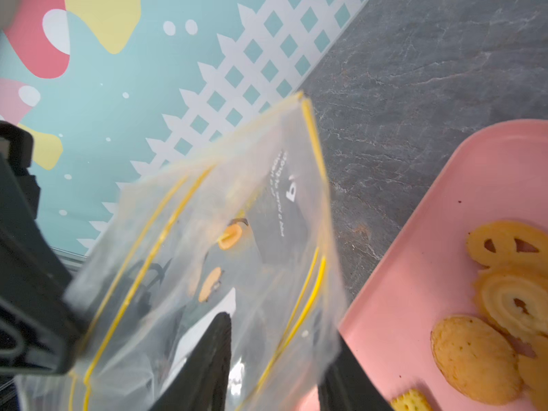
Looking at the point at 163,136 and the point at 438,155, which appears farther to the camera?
the point at 163,136

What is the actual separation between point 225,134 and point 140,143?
0.179m

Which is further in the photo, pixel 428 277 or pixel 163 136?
pixel 163 136

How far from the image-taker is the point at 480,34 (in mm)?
230

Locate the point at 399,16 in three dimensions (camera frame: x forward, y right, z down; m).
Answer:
(0.324, 0.180, -0.253)

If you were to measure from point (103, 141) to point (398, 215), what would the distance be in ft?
1.752

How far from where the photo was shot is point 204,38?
0.422 m

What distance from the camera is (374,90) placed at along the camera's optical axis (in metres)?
0.298

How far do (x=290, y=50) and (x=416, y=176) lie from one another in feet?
1.301

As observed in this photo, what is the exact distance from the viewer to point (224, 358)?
0.291 ft

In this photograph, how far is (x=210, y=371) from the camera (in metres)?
0.077

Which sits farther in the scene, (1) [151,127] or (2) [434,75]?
(1) [151,127]

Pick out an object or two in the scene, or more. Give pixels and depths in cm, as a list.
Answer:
- pink tray [447,171]: 19.0 cm

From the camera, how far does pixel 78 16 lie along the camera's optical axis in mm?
353

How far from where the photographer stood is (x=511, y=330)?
0.445ft

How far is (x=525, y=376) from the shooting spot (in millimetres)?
123

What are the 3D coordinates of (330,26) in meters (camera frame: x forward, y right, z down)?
(0.478, 0.119, -0.353)

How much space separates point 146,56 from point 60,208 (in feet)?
1.186
